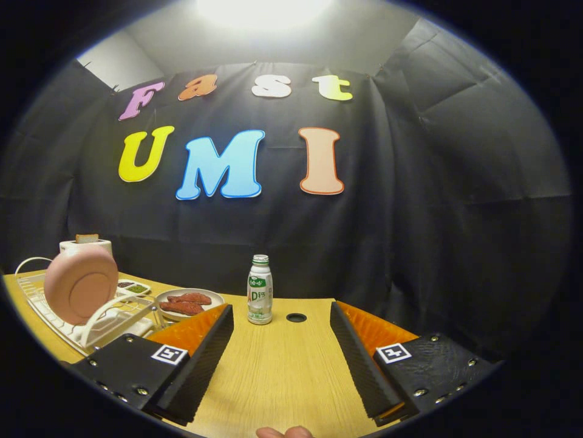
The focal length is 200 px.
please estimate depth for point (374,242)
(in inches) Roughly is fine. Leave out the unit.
27
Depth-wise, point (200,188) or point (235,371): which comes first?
point (235,371)
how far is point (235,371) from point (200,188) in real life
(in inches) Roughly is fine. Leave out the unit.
26
